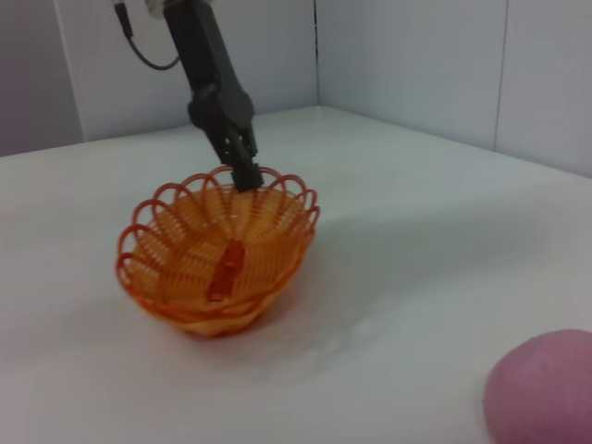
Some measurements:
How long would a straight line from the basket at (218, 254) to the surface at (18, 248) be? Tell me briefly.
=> They're about 19.1cm apart.
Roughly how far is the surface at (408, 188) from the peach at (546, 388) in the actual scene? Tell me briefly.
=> It's about 35.4cm.
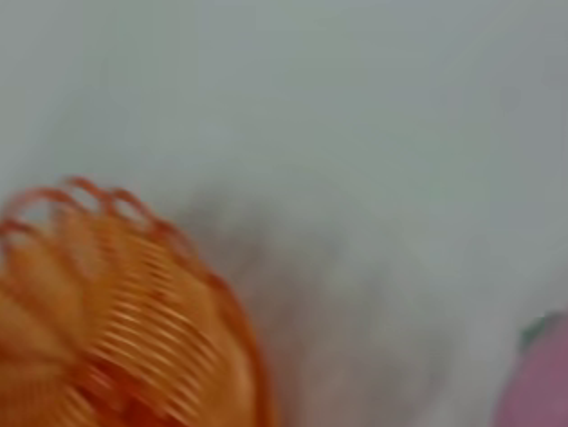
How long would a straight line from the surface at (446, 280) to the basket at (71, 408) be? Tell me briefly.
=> They're about 14.6cm apart.
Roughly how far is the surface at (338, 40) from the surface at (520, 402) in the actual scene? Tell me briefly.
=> It's about 18.3cm.
